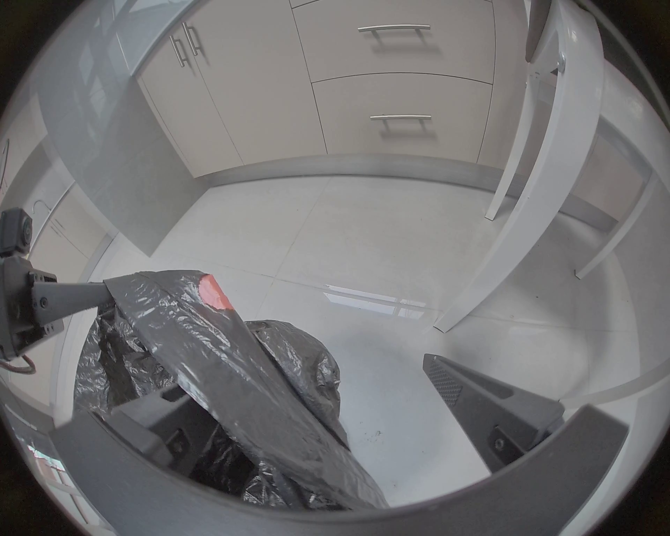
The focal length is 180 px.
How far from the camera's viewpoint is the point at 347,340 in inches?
12.36

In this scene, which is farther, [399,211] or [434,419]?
[399,211]

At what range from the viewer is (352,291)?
366 millimetres

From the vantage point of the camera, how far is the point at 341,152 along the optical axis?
0.505 meters

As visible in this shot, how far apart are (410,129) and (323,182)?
346 mm

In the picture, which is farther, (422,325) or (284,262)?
(284,262)

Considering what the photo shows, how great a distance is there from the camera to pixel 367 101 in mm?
356

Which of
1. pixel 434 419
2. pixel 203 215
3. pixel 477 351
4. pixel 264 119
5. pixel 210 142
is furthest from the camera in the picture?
pixel 203 215

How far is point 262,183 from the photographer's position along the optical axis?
0.730 meters

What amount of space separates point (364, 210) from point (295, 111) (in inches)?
14.41

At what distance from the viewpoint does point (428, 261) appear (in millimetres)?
370

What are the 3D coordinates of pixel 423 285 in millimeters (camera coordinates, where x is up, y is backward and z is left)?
(-35, -343, -176)

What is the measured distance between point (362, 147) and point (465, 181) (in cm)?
35.3

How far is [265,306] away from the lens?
38.3cm

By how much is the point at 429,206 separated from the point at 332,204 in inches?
11.40

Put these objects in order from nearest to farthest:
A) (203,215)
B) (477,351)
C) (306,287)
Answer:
(477,351)
(306,287)
(203,215)

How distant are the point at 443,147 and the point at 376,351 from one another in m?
0.528

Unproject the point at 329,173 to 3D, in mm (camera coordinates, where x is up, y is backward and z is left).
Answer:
(361, -643, 22)

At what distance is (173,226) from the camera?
725mm

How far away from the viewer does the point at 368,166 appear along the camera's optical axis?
1.862 feet

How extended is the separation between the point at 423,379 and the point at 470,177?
58.2cm

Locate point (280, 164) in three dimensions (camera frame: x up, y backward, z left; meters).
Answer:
(0.410, -0.642, 0.218)

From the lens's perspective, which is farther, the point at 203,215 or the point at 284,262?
the point at 203,215
